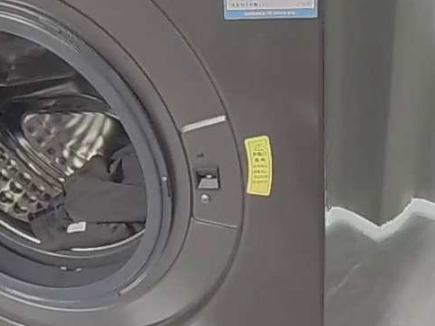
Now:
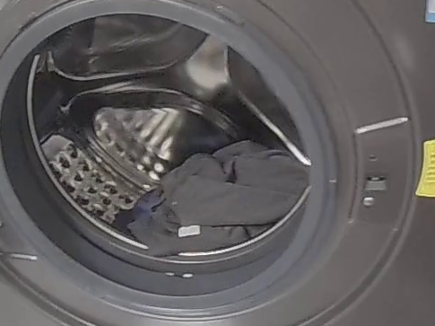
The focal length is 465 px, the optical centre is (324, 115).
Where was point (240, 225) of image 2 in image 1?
[123, 223]
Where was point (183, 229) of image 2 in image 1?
[72, 225]
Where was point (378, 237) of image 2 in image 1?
[222, 234]
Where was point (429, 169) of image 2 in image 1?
[254, 167]
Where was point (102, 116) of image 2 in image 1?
[29, 120]
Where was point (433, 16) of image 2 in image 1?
[231, 13]
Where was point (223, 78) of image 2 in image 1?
hidden
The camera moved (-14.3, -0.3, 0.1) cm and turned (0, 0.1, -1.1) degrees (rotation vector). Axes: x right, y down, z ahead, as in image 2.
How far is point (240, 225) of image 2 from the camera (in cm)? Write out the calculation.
Match in image 1: (123, 223)
Lens distortion: too large to triangulate
Estimated depth ≈ 50.2 cm
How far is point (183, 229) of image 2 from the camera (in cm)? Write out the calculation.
Match in image 1: (72, 225)
Lens distortion: too large to triangulate
Estimated depth ≈ 49.8 cm
